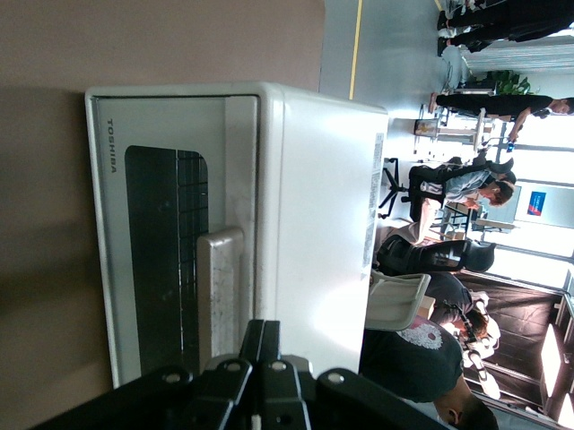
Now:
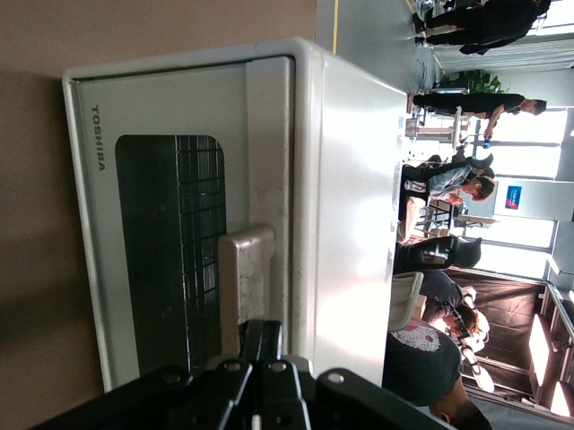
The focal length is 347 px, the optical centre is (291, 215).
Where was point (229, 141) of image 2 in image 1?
[211, 158]
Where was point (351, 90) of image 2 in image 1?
[316, 118]
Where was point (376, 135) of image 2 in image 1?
[347, 152]
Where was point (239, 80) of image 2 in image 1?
[220, 110]
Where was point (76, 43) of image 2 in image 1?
[98, 62]
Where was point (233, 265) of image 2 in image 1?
[208, 259]
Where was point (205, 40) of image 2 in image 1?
[214, 54]
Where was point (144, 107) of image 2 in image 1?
[149, 124]
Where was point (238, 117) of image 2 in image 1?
[218, 140]
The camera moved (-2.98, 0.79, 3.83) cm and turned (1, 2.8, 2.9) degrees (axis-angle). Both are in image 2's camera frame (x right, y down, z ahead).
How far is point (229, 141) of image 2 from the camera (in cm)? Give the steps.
Match in image 1: (211, 158)
Lens distortion: small
With the camera's turn undone = (211, 158) rotated by (-1, -2.8, -2.9) degrees = (190, 168)
Parallax in x = 190 - 229 = -39 px
Pixels from centre = 190 - 291 = -101 px
Depth = (focal length · move right - pixels from centre · move ahead) / parallax = (347 · (-2.98) - (-101) · 3.83) / (-39) = (-1034.06 - (-386.83)) / (-39) = -647.23 / (-39) = 16.6 cm
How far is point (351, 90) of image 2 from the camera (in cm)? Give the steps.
Match in image 1: (316, 118)
Lens distortion: small
With the camera's turn undone = (316, 118) rotated by (-1, -2.8, -2.9) degrees = (294, 124)
Parallax in x = 294 - 351 = -57 px
Pixels from centre = 294 - 291 = 3 px
Depth = (focal length · move right - pixels from centre · move ahead) / parallax = (347 · (-2.98) - 3 · 3.83) / (-57) = (-1034.06 - 11.49) / (-57) = -1045.55 / (-57) = 18.3 cm
